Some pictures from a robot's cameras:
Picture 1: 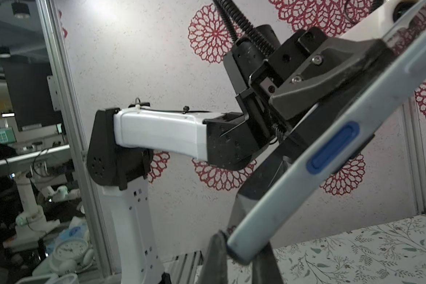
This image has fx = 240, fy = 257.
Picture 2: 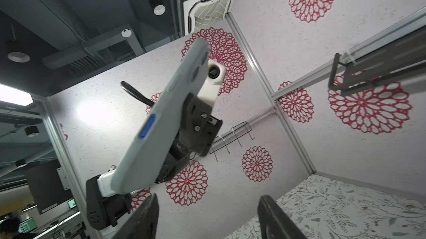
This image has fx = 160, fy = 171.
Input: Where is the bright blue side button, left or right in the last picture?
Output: left
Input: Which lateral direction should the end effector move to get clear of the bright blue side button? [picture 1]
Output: left
